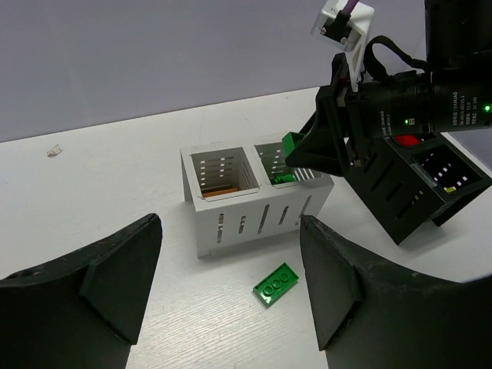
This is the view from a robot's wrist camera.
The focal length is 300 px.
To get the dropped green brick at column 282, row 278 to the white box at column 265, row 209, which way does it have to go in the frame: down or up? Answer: up
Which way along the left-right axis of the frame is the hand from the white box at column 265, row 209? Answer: left
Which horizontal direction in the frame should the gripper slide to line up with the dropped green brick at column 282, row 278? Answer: right
